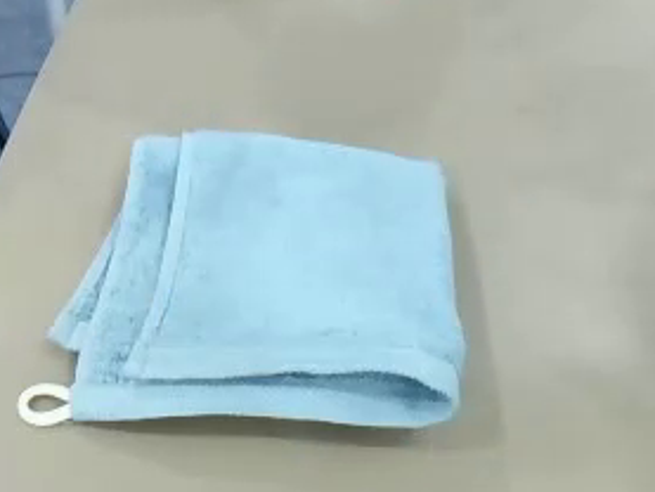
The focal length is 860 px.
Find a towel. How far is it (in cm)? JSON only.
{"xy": [268, 277], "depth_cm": 45.4}
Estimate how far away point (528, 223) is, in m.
0.490
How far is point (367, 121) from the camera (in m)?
0.539
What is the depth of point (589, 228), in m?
0.491
